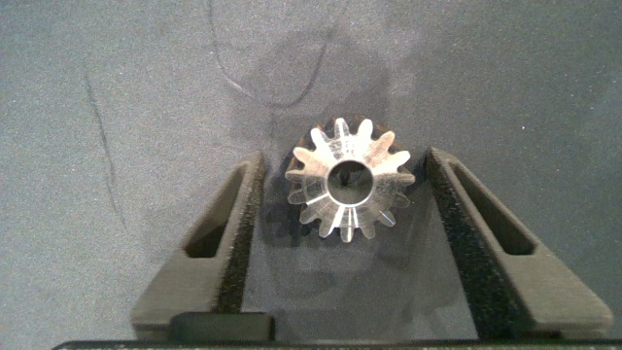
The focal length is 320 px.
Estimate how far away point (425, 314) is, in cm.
14.2
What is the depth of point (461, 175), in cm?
10.2
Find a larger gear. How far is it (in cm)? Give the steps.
Pixel: (351, 181)
Edges: (290, 180), (414, 180)
Span in pixels = 414 - 290 = 124 px
Actual span ≈ 3.9 cm
Distance from the camera = focal length × actual span / span in pixels = 320 × 3.9 / 124 = 10.1 cm
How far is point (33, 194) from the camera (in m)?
0.132
